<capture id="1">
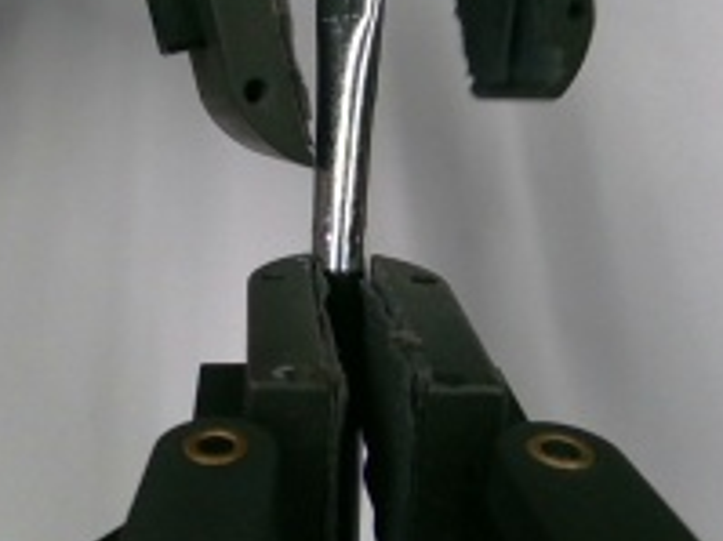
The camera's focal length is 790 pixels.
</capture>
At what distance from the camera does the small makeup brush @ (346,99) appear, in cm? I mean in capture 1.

The depth of the small makeup brush @ (346,99) is 9.1 centimetres.

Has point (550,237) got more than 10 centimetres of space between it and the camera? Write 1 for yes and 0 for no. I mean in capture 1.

1

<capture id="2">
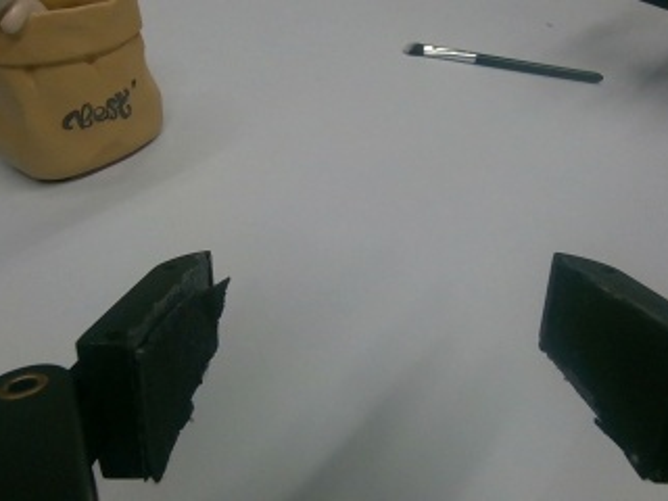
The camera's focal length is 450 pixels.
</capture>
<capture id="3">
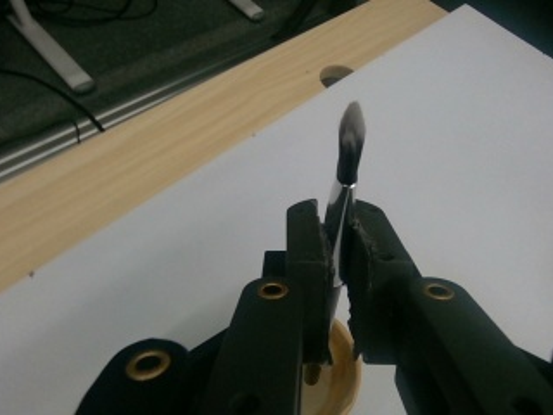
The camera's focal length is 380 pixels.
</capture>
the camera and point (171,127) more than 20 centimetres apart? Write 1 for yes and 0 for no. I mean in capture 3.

1

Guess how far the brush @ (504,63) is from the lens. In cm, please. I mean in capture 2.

Looking through the camera, the brush @ (504,63) is about 35.3 centimetres away.

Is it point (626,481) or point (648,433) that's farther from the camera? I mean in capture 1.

Of the pair point (626,481) and point (648,433), the one farther out is point (648,433).

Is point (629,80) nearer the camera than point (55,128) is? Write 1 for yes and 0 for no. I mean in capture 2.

0

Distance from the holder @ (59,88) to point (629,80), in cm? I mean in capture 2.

The 3D distance between point (629,80) and the holder @ (59,88) comes to 40.2 centimetres.

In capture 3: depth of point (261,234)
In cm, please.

The distance between the lens and point (261,234) is 29.2 centimetres.

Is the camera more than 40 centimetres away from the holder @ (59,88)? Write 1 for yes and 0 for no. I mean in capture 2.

0

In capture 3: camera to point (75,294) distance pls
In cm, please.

Point (75,294) appears at a camera distance of 25.6 centimetres.

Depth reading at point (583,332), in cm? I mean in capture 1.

The depth of point (583,332) is 24.2 centimetres.

